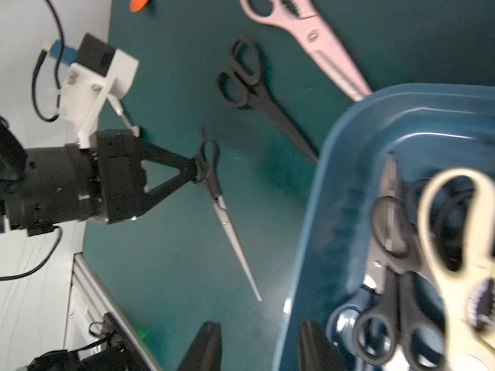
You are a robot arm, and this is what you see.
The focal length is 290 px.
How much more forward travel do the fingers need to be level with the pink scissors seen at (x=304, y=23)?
About 242mm
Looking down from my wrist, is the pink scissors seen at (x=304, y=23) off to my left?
No
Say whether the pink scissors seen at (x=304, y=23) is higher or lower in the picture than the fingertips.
Higher
